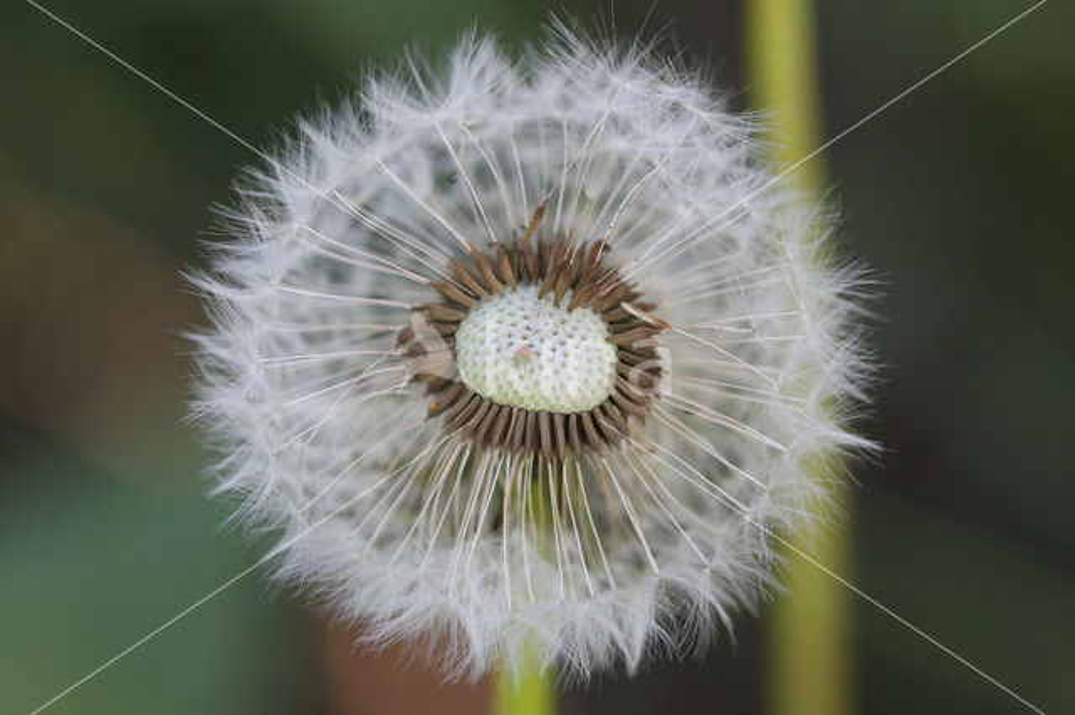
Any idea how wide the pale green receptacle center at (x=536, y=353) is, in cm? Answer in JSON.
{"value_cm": 1.1}
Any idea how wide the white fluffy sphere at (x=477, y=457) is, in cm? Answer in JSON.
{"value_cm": 4.5}
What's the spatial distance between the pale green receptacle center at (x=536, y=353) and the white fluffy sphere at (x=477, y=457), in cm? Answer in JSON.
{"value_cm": 1.0}
